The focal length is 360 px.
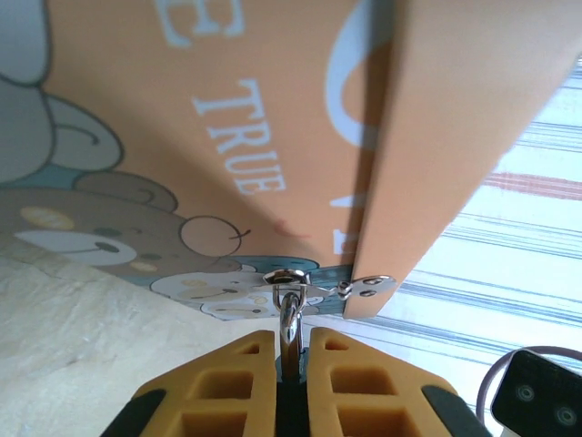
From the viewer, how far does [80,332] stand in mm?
128

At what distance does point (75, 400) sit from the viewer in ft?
0.430

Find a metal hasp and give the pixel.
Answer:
(314, 288)

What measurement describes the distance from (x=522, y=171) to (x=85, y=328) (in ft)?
2.453

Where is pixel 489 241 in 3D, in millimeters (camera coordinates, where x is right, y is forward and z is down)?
(373, 654, 43)

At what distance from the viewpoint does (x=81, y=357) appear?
0.130 m

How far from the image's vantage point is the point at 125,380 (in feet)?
0.524

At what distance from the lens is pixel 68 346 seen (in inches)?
4.86

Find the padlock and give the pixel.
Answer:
[289, 320]

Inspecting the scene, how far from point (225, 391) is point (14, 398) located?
0.079 metres

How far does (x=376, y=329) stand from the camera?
66.3cm

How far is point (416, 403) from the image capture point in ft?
0.190

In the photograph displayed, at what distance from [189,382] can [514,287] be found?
719 millimetres

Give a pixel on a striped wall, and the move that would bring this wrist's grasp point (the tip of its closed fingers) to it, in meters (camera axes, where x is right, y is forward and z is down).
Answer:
(509,274), offset (0.401, 0.548, 0.067)

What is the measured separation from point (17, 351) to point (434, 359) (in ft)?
2.215

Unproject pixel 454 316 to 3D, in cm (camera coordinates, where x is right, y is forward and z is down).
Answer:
(30.4, 64.7, 17.9)

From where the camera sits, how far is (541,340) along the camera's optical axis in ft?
2.035

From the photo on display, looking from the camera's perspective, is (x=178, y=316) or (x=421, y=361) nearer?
(x=178, y=316)

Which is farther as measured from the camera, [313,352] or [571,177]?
[571,177]

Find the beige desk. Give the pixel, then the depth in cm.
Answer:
(83,338), 13.0 cm

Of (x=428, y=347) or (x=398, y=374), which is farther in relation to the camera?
(x=428, y=347)
